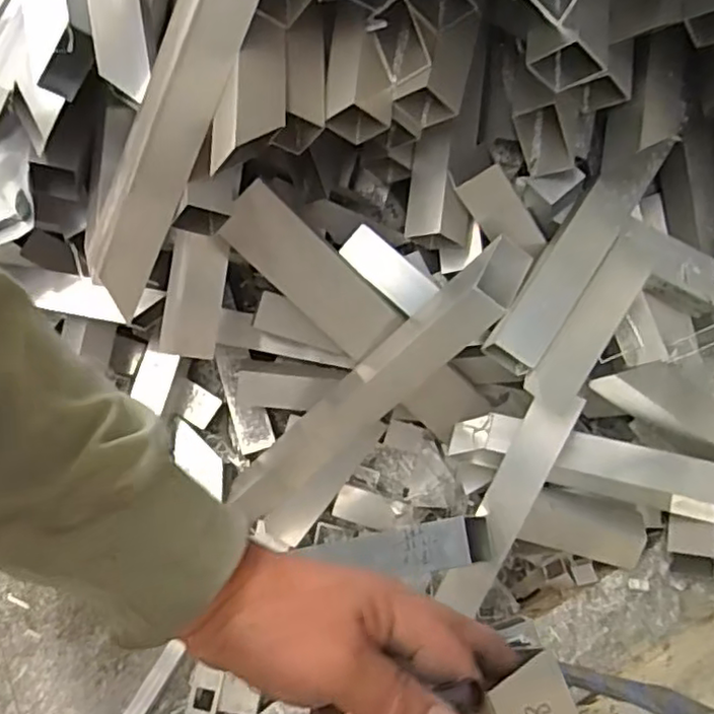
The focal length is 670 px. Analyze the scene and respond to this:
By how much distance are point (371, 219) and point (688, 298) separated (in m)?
0.439

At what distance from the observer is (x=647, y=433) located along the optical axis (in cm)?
81.3

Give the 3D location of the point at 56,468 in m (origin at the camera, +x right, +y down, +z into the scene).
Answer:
(-0.111, 0.041, 0.246)

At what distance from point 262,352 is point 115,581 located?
2.327 ft

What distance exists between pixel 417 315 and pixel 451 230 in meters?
0.105

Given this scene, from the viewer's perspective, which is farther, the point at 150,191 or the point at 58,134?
the point at 58,134

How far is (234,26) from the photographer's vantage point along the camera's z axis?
23.61 inches

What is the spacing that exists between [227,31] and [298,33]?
10.7 cm

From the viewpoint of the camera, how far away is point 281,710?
87.8cm

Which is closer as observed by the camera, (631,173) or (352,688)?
(352,688)

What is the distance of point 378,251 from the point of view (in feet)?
2.737

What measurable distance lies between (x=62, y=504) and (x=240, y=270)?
0.795 m

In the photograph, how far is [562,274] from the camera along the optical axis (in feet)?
2.341

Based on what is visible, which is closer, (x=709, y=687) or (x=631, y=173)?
(x=709, y=687)

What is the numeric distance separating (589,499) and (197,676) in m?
0.580

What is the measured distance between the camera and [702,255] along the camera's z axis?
0.767m

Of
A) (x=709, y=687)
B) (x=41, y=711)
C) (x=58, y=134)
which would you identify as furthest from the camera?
(x=41, y=711)

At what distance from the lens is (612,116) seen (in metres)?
0.706

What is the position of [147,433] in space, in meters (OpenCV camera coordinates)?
(-0.087, 0.032, 0.278)

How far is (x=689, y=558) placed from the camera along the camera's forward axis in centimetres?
77.4

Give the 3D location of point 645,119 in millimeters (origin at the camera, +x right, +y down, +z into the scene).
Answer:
(302, -249, 700)

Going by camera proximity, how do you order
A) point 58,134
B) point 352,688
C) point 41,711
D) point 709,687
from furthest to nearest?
point 41,711
point 58,134
point 709,687
point 352,688

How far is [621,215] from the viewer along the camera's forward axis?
2.373 ft
